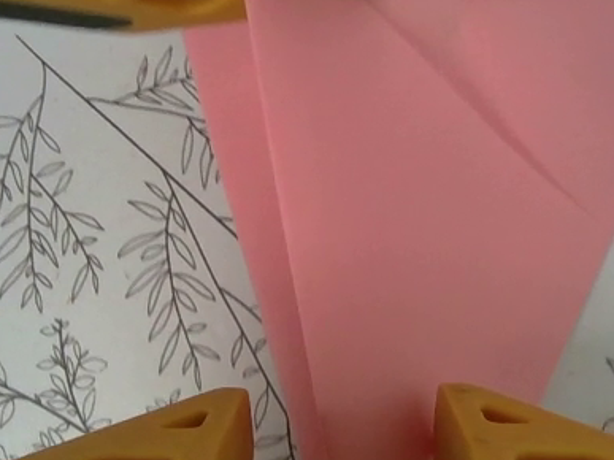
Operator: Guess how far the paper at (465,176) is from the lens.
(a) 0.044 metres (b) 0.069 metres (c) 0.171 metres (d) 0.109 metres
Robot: d
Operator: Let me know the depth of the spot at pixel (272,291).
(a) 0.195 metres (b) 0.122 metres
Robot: b
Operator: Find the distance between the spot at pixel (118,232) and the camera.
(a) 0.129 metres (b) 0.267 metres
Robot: a
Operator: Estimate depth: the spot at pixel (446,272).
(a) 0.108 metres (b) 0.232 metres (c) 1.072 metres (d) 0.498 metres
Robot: a
